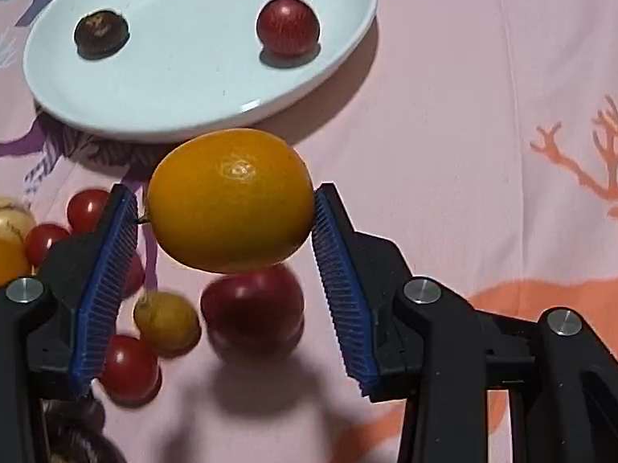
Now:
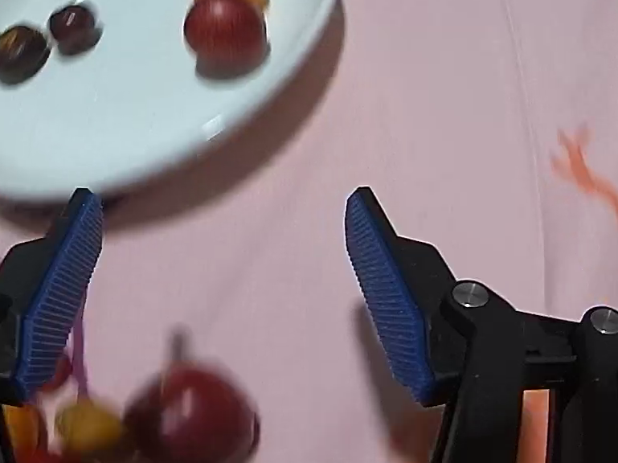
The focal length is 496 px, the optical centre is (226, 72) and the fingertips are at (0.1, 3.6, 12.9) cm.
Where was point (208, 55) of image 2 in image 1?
[272, 46]
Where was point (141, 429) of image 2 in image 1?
[212, 316]
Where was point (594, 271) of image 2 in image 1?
[560, 220]
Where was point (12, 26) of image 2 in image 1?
[99, 11]
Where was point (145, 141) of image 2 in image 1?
[217, 104]
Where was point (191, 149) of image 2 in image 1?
[254, 113]
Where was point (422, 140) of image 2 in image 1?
[433, 121]
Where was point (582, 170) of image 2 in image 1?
[554, 151]
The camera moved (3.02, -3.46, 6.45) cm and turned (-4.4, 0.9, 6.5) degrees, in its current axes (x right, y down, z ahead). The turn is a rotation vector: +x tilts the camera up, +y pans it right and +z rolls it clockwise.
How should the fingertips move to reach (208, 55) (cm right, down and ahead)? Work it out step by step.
Same point in image 1: (272, 46)
Lens distortion: small
With the camera's turn undone = (272, 46) rotated by (4.4, -0.9, -6.5) degrees = (259, 3)
Parallax in y = 3 - 55 = -52 px
Pixels from centre = 3 - 72 = -69 px
Depth = (focal length * move down - pixels from centre * move ahead) / parallax = (496 * (-3.46) - (-69) * 6.45) / (-52) = (-1716.16 - (-445.05)) / (-52) = -1271.11 / (-52) = 24.4 cm
Right of the camera = (x - centre x) * depth / focal length = (208 - 226) * 24.4 / 496 = -0.9 cm
Down from the camera = (y - centre y) * depth / focal length = (55 - 72) * 24.4 / 496 = -0.8 cm
Offset = (right, down, depth) - fingertips = (-0.9, -0.8, 24.4) - (0.1, 3.6, 12.9) = (-1.0, -4.4, 11.5) cm
Would the fingertips close on that exact spot? no
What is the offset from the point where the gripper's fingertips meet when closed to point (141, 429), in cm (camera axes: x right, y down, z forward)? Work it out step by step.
Same point in image 1: (212, 316)
Lens distortion: too large to triangulate
Depth by eye ≈ 12.1 cm
Right of the camera ≈ -2.6 cm
Down from the camera ≈ 10.9 cm
Offset = (right, down, depth) - fingertips = (-2.6, 10.9, 12.1) - (0.1, 3.6, 12.9) = (-2.7, 7.3, -0.8) cm
Would the fingertips close on that exact spot? no
